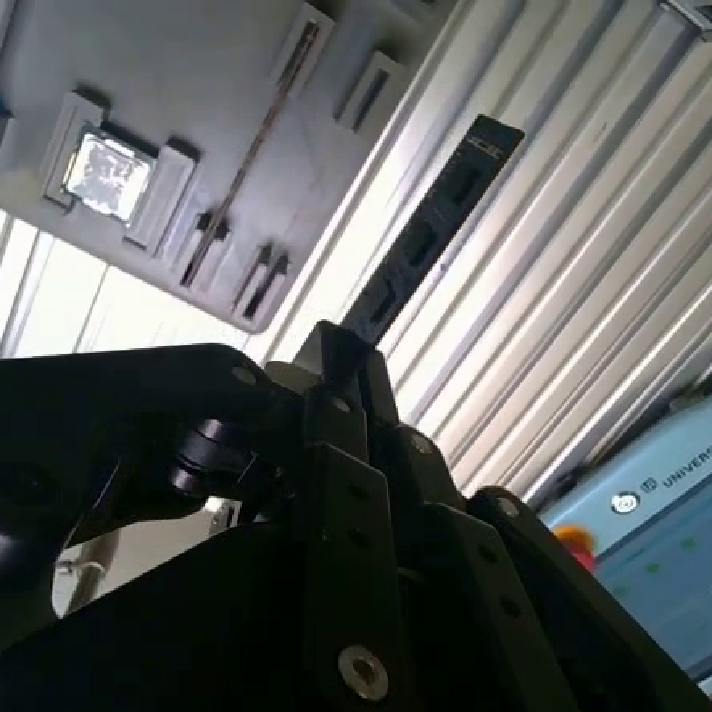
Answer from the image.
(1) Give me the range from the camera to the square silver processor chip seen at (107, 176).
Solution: 30.7 centimetres.
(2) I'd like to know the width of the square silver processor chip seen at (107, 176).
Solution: 3.6 centimetres.
